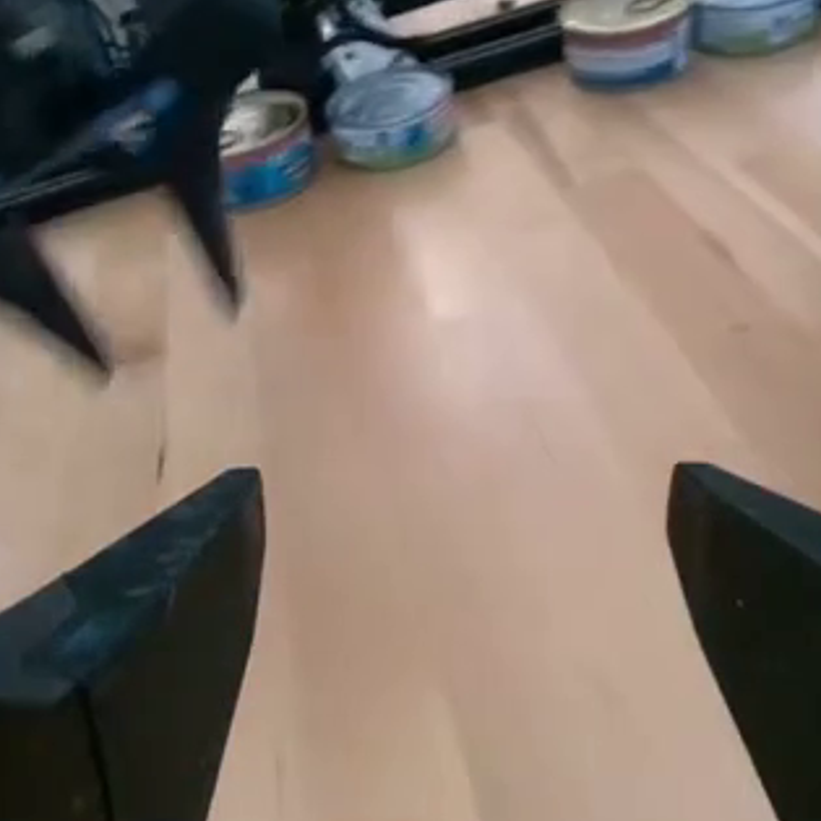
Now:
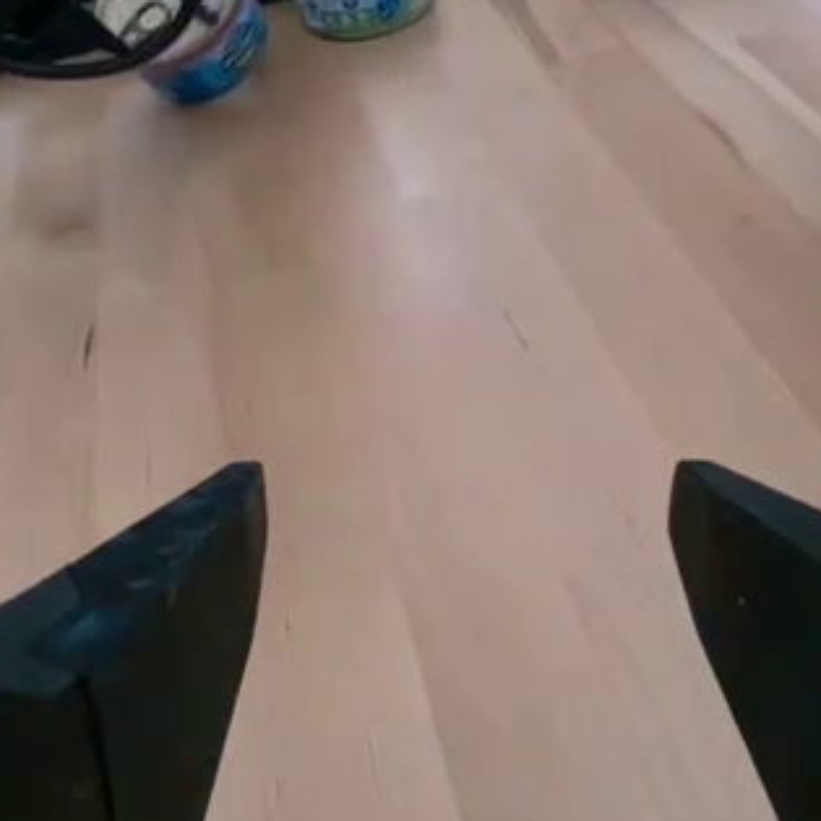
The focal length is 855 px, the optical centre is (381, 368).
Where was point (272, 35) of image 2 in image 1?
[316, 167]
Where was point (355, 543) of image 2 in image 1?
[399, 638]
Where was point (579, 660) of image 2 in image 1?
[599, 741]
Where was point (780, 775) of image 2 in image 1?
on the gripper
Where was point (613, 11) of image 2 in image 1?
[621, 135]
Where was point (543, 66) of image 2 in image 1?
[558, 189]
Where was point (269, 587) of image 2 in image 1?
[325, 679]
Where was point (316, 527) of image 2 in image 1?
[365, 624]
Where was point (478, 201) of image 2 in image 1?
[502, 319]
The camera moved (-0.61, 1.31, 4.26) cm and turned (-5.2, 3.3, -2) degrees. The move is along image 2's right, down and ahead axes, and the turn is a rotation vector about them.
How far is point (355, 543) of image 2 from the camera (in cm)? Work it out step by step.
In image 1: (399, 638)
Lens distortion: small
With the camera's turn undone = (399, 638) rotated by (5.2, -3.3, 2) degrees = (342, 555)
Parallax in x = 342 - 355 = -13 px
Pixels from centre = 342 - 381 = -39 px
Depth = (focal length * move right - pixels from centre * move ahead) / parallax = (855 * (-0.61) - (-39) * 4.26) / (-13) = (-521.55 - (-166.14)) / (-13) = -355.41 / (-13) = 27.3 cm
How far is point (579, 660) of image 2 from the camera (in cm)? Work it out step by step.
In image 1: (599, 741)
Lens distortion: small
With the camera's turn undone = (599, 741) rotated by (5.2, -3.3, 2) degrees = (530, 654)
Parallax in x = 530 - 579 = -49 px
Pixels from centre = 530 - 381 = 149 px
Depth = (focal length * move right - pixels from centre * move ahead) / parallax = (855 * (-0.61) - 149 * 4.26) / (-49) = (-521.55 - 634.74) / (-49) = -1156.29 / (-49) = 23.6 cm
